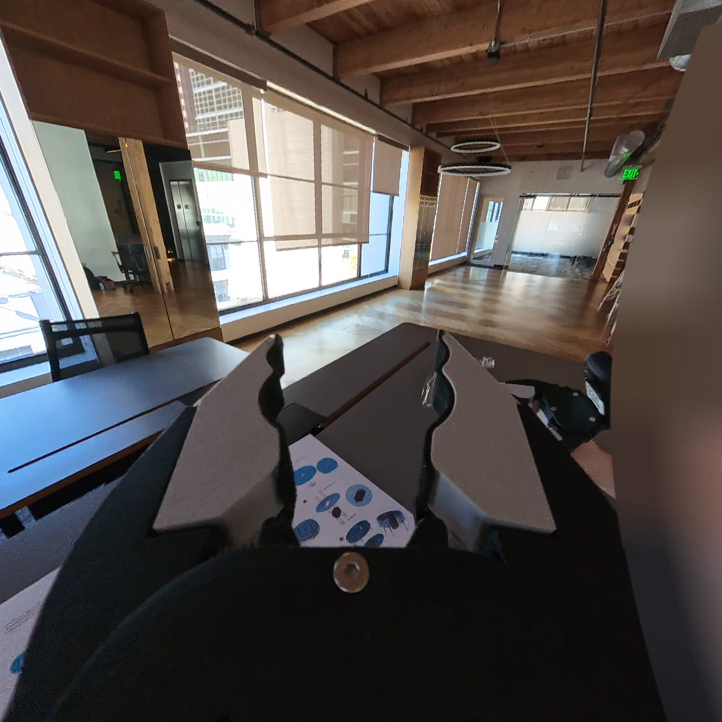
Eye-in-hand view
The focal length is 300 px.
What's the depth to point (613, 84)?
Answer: Approximately 4.19 m.
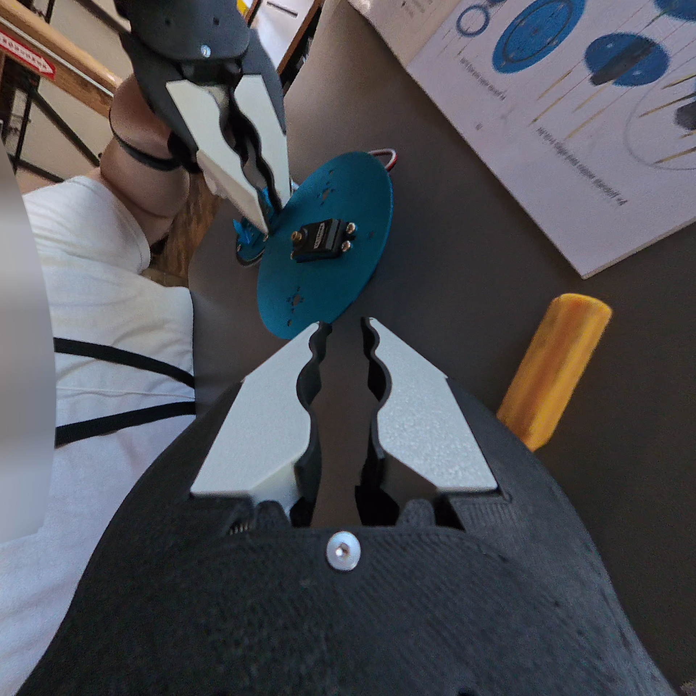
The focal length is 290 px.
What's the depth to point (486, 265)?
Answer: Approximately 0.14 m.
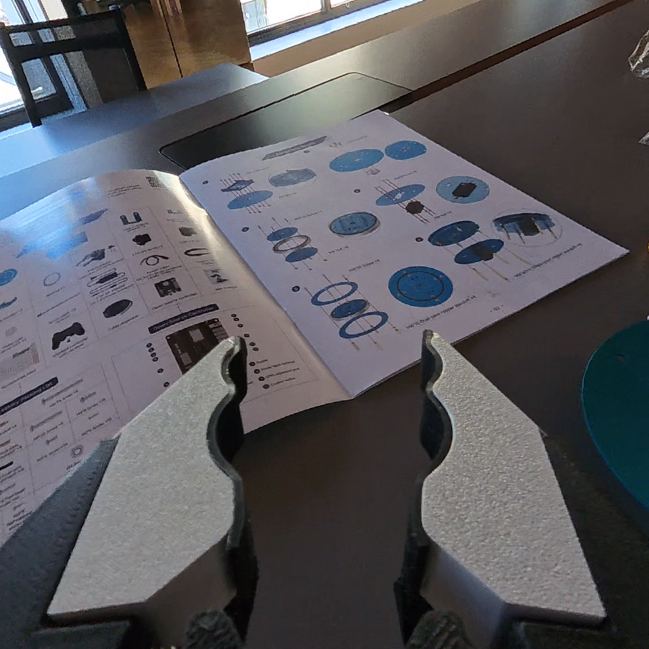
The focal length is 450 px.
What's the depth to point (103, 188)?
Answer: Approximately 0.37 m.
